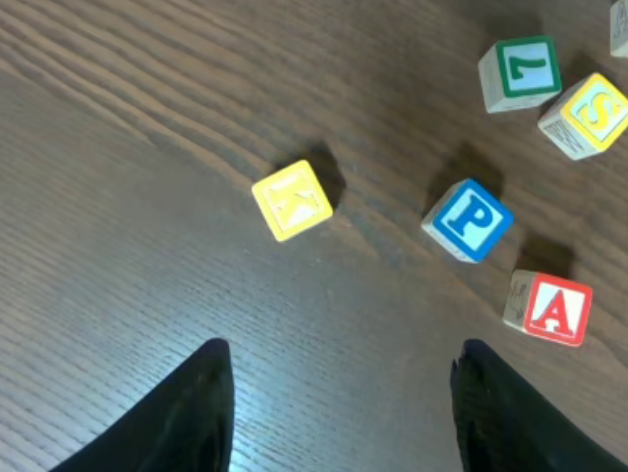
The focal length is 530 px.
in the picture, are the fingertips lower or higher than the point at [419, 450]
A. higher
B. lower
A. higher
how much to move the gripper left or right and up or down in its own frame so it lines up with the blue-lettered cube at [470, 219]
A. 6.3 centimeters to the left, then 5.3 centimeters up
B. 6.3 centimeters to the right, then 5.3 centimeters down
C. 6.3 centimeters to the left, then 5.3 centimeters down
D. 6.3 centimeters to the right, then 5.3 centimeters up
B. 6.3 centimeters to the right, then 5.3 centimeters down
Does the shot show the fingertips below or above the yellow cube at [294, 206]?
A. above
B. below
B. below
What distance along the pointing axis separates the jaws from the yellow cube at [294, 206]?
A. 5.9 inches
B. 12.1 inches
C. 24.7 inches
A. 5.9 inches
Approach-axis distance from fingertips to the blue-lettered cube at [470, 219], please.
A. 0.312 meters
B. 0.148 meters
B. 0.148 meters
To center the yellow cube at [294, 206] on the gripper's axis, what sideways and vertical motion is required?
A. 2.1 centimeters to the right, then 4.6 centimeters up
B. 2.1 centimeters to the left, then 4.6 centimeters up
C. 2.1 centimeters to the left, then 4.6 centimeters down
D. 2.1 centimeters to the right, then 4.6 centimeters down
C. 2.1 centimeters to the left, then 4.6 centimeters down
